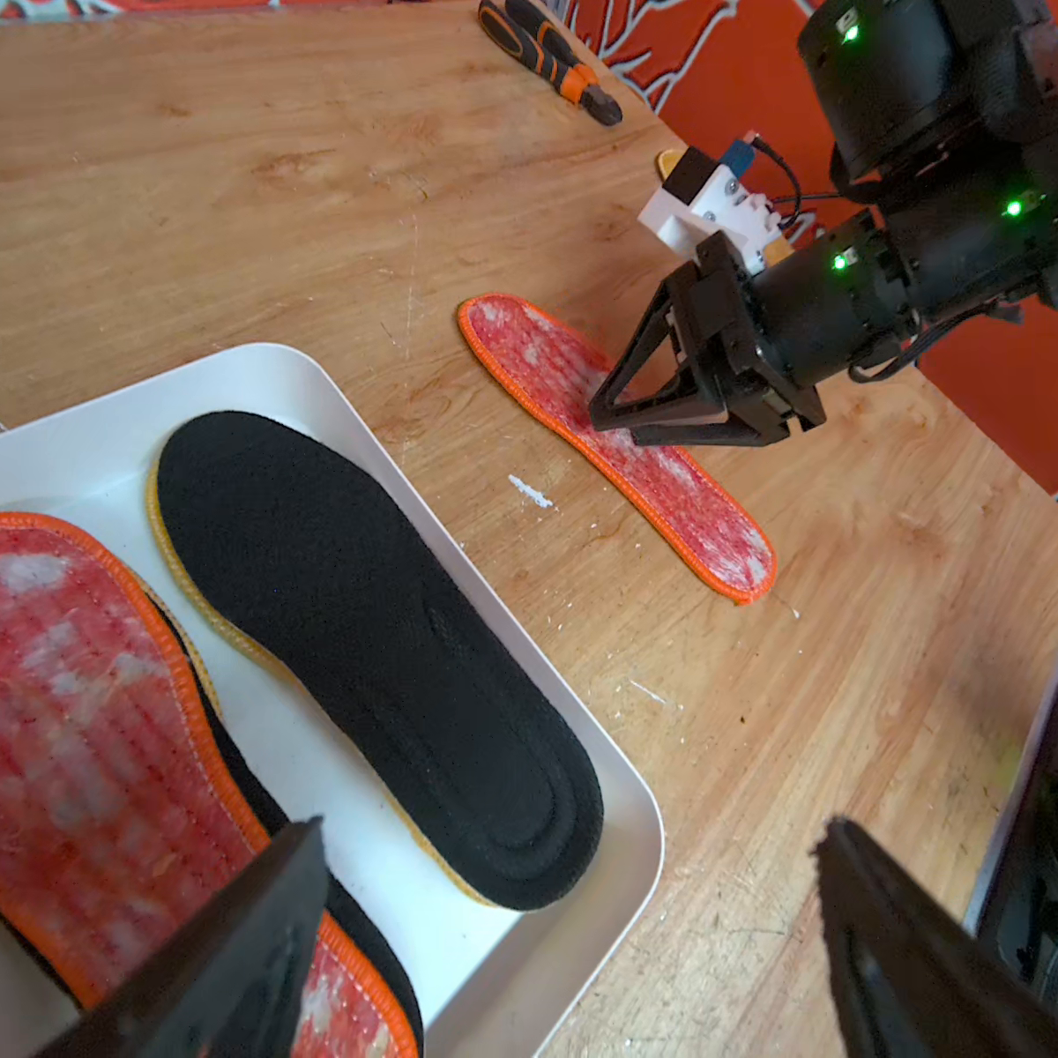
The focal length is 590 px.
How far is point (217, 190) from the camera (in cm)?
34.7
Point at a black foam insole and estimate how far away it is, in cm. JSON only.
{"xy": [368, 642], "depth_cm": 23.5}
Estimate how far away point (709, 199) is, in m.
0.31
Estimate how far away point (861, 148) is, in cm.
23.7
